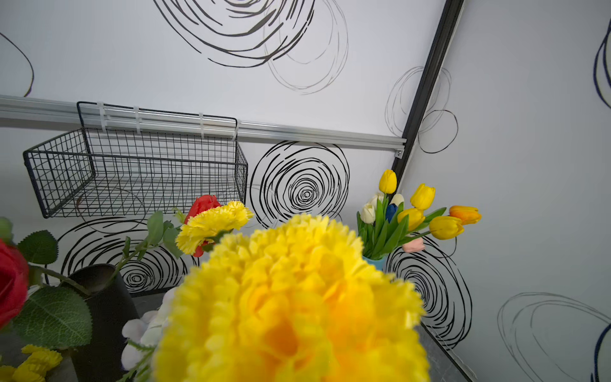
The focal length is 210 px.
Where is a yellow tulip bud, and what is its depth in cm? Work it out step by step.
Pixel: (446, 228)
Edge pixels: (446, 216), (446, 239)
Apparent size = 239 - 216 = 23 px
True size ≈ 3.2 cm
Depth = focal length * true size / apparent size = 210 * 3.2 / 23 = 29.2 cm
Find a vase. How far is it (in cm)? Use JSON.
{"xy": [96, 358], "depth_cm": 33.7}
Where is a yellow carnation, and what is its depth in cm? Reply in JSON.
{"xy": [226, 218], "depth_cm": 20.8}
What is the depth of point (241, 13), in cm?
41.8
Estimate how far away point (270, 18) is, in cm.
43.9
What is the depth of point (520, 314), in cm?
45.2
